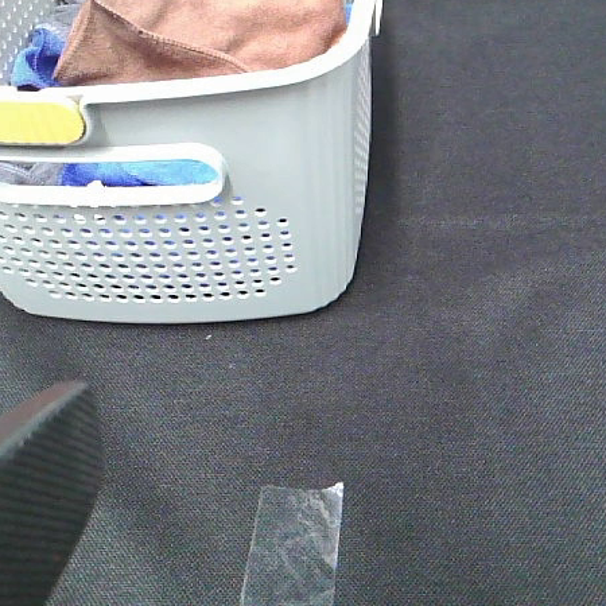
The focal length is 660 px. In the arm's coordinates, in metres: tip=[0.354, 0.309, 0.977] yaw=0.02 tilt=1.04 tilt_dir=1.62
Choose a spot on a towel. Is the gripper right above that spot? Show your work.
Towel: at (205, 20)
Going straight down, the gripper lands: below the image
Offset right in the image: about -0.119 m
Offset up in the image: about 0.390 m
Image right, in the arm's axes = (cos(yaw), sin(yaw)) = (cos(0.02), sin(0.02)) = (1.000, 0.020)
Image up, in the arm's axes = (-sin(yaw), cos(yaw)) = (-0.020, 1.000)
Move = offset right * image right + offset up * image up = -0.119 * (1.000, 0.020) + 0.390 * (-0.020, 1.000) = (-0.127, 0.388) m
New position = tip + move = (0.354, 0.309) + (-0.127, 0.388) = (0.227, 0.697) m
Length of the move = sqrt((-0.127)^2 + 0.388^2) = 0.408 m
Lined up (within 0.02 m)? 0.408 >= 0.02, so no
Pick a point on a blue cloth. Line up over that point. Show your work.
Blue cloth: at (138, 174)
Going straight down, the gripper lands: below the image
Offset right in the image: about -0.144 m
Offset up in the image: about 0.247 m
Image right, in the arm's axes = (cos(yaw), sin(yaw)) = (cos(0.02), sin(0.02)) = (1.000, 0.020)
Image up, in the arm's axes = (-sin(yaw), cos(yaw)) = (-0.020, 1.000)
Move = offset right * image right + offset up * image up = -0.144 * (1.000, 0.020) + 0.247 * (-0.020, 1.000) = (-0.149, 0.244) m
New position = tip + move = (0.354, 0.309) + (-0.149, 0.244) = (0.205, 0.553) m
Length of the move = sqrt((-0.149)^2 + 0.244^2) = 0.286 m
Lined up already (within 0.02 m)? 0.286 >= 0.02, so no
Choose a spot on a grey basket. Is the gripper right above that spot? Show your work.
Grey basket: at (205, 243)
Going straight down, the gripper lands: below the image
Offset right in the image: about -0.088 m
Offset up in the image: about 0.176 m
Image right, in the arm's axes = (cos(yaw), sin(yaw)) = (cos(0.02), sin(0.02)) = (1.000, 0.020)
Image up, in the arm's axes = (-sin(yaw), cos(yaw)) = (-0.020, 1.000)
Move = offset right * image right + offset up * image up = -0.088 * (1.000, 0.020) + 0.176 * (-0.020, 1.000) = (-0.092, 0.174) m
New position = tip + move = (0.354, 0.309) + (-0.092, 0.174) = (0.262, 0.483) m
Length of the move = sqrt((-0.092)^2 + 0.174^2) = 0.197 m
Lined up (within 0.02 m)? 0.197 >= 0.02, so no
